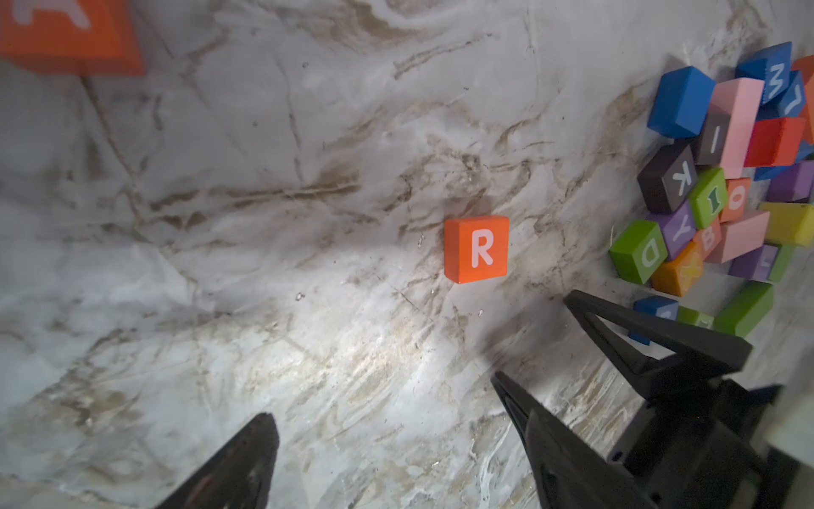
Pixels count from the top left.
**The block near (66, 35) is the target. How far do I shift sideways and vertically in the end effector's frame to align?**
left by 0.093 m / up by 0.105 m

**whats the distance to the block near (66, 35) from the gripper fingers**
0.145 m

